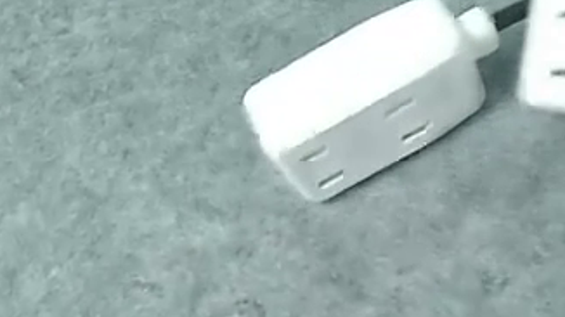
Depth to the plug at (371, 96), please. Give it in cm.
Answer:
Maybe 16.6 centimeters.
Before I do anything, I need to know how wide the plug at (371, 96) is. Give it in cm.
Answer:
Close to 3.1 centimeters.
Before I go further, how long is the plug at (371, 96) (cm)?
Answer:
5.6 centimeters end to end.
